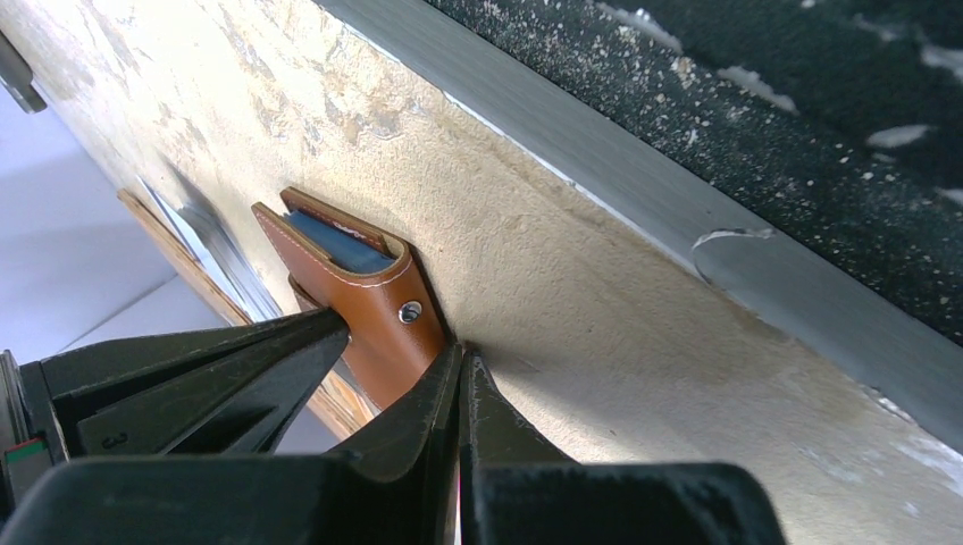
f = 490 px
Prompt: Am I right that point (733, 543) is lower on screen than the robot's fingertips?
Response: Yes.

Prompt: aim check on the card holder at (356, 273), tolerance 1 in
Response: No.

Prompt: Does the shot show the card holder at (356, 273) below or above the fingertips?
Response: Above.

